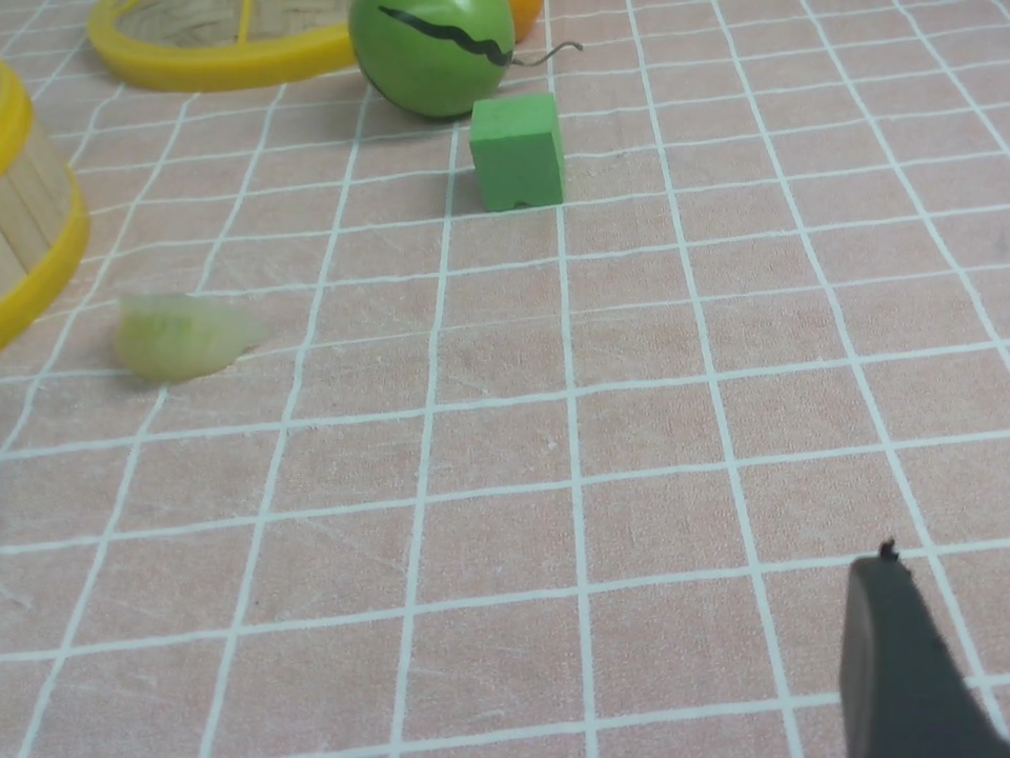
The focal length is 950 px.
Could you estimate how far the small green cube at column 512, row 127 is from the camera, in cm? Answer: Its depth is about 40.2 cm.
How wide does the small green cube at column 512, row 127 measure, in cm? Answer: Somewhere near 3.8 cm.
